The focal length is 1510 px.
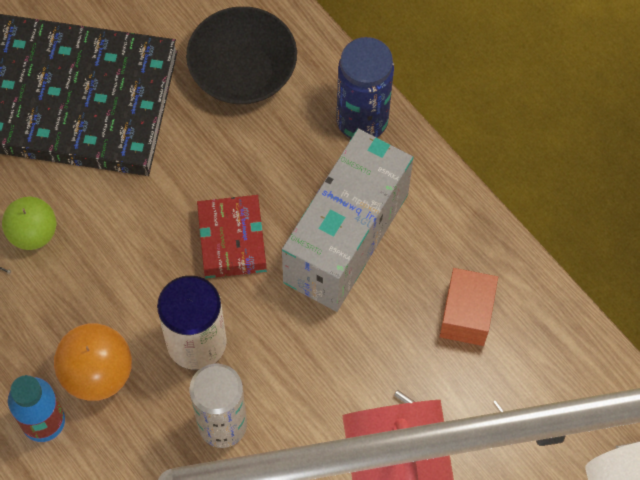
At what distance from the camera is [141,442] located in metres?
1.63

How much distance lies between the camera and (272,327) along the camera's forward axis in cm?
168.2

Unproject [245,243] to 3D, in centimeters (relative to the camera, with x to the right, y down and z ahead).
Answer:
(-8.3, 0.4, 169.0)

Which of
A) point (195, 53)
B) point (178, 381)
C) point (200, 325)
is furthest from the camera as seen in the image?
point (195, 53)

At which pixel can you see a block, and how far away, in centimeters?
[469,307], 164.1 centimeters

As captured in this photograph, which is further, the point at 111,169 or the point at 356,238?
the point at 111,169

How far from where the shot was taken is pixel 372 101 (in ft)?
5.51

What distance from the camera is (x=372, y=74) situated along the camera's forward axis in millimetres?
1643

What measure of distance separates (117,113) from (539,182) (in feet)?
3.06

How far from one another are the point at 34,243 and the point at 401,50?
1046 mm

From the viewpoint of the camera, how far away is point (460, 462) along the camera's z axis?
1623mm

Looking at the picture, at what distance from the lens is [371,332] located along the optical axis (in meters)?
1.68

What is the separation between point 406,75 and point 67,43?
2.881 ft

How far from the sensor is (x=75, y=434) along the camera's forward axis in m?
1.63

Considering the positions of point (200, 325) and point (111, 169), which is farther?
point (111, 169)

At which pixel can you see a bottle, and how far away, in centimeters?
(36, 408), 154.7 centimeters

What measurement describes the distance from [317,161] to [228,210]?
0.13 m

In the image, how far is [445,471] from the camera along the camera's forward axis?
1208 millimetres

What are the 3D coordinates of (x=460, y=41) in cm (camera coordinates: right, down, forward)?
(23.9, -33.7, 257.3)
